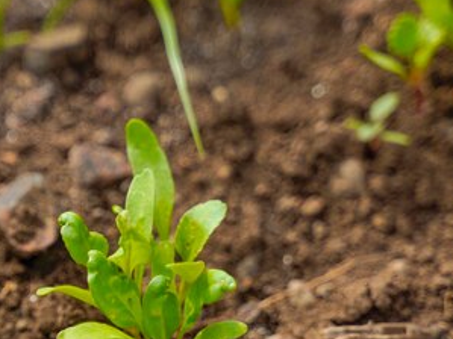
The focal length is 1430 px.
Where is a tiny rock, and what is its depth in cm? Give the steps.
Position in the image: (58, 49)
Edges: (24, 62), (88, 38)
Size in the image = sqrt((88 - 24)**2 + (62 - 38)**2) = 68 px
Actual size ~ 2.3 cm
Distance = focal length * actual size / size in the image = 1430 * 2.3 / 68 = 48.4 cm
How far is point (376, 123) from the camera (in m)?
0.465
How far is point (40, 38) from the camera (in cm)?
48.9
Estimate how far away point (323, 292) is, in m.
0.430
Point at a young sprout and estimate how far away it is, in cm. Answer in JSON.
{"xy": [152, 279], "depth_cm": 37.2}
